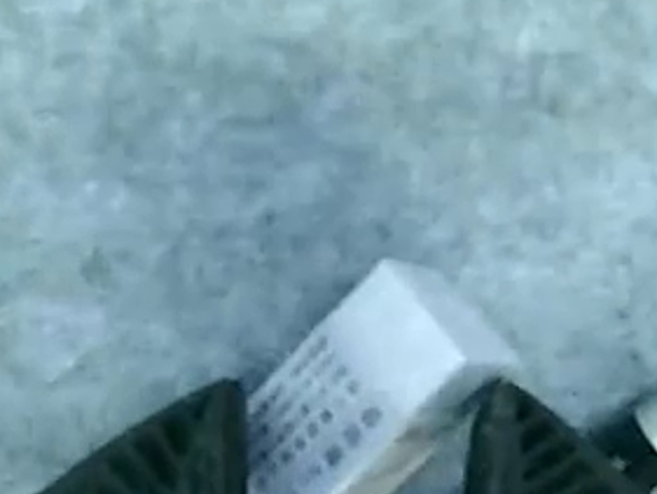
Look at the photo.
Q: From the camera, how far is the spot at (54,92)? In m, please. Roughly is fine.
A: 0.11 metres.
Q: Let me know the depth of the white eraser at pixel (363,350). In m, please. Roughly is fine.
A: Somewhere near 0.12 metres.
Q: Quick one: depth of the spot at (513,457)? In m, please. Roughly is fine.
A: About 0.11 metres from the camera.
Q: Range to the spot at (183,134)? In m, please. Roughly is fine.
A: Somewhere near 0.12 metres.
Q: What's the range from the camera to the spot at (384,181)? In m, please. Roughly is fine.
A: Around 0.12 metres.
